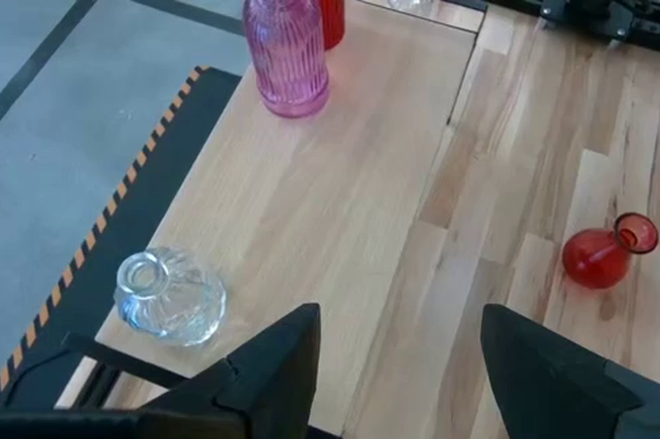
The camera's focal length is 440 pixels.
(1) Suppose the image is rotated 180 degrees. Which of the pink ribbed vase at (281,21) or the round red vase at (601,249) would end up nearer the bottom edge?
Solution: the pink ribbed vase
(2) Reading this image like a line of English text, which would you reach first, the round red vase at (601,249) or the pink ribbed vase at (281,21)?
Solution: the pink ribbed vase
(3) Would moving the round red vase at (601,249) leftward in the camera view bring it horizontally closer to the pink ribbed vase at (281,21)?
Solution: yes
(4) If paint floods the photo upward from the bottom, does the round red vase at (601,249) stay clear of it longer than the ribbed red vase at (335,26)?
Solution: no
